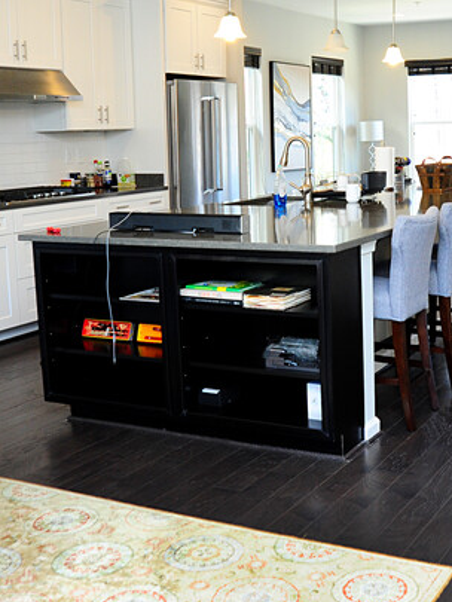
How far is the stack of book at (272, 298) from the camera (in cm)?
355.3
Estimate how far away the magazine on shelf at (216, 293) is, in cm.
368.6
